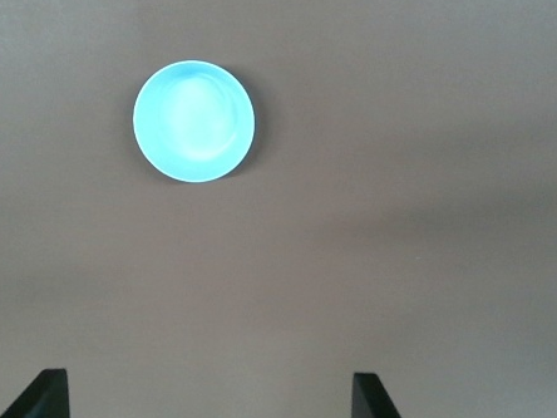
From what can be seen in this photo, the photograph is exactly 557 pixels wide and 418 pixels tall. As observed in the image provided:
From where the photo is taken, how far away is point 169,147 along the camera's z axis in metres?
0.513

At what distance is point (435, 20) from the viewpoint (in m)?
0.502

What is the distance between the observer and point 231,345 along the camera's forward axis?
60.7 centimetres

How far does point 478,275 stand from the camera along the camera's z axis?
0.595 m

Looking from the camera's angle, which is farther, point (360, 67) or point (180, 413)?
point (180, 413)

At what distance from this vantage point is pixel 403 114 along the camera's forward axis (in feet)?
1.739

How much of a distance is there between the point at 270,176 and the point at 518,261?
0.314 metres

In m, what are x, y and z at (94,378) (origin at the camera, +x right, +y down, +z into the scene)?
(-0.237, 0.219, 0.611)

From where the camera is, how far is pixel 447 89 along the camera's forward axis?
0.525 meters

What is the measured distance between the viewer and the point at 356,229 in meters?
0.568

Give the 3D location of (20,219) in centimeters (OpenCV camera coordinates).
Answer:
(-29.7, 1.2, 54.0)

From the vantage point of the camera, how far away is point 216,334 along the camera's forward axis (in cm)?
60.1

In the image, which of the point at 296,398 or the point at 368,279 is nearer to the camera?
the point at 368,279

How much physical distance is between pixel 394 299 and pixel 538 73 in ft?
0.967

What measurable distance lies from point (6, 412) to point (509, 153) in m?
0.552

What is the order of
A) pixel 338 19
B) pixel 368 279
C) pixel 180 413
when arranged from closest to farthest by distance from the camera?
pixel 338 19
pixel 368 279
pixel 180 413

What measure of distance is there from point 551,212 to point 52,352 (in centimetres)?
62.5

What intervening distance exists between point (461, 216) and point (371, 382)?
0.469 m

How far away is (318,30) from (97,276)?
37.4 centimetres

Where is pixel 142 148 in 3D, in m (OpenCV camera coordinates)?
(-0.138, -0.061, 0.483)

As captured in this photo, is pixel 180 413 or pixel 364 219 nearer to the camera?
pixel 364 219

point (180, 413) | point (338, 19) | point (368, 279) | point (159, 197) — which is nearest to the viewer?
point (338, 19)

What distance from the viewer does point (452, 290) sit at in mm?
599
